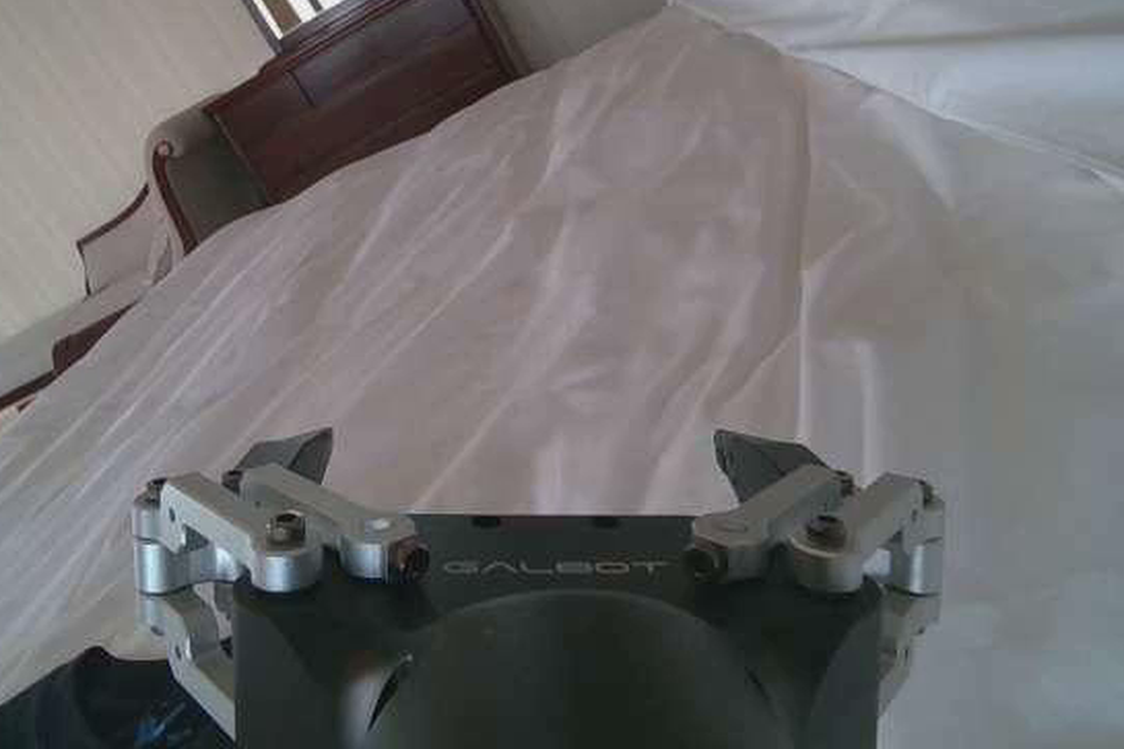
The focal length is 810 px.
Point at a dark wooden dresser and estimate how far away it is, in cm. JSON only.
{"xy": [384, 73], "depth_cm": 304.8}
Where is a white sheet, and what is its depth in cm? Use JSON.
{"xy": [683, 234], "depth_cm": 59.7}
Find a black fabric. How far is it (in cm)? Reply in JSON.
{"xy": [100, 702], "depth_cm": 45.5}
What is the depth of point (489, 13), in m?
3.024
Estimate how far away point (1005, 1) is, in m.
0.531
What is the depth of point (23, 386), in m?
3.377
